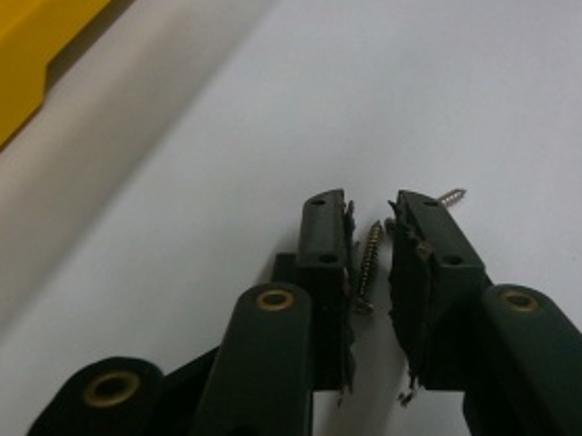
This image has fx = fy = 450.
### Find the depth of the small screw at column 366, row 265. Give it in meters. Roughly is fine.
0.11

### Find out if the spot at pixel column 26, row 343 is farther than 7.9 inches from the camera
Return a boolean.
False

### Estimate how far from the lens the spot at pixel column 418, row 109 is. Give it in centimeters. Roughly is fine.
13

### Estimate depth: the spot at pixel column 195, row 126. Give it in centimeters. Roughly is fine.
14

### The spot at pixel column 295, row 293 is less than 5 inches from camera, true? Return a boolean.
True

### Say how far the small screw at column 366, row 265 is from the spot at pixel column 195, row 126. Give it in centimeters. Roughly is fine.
7

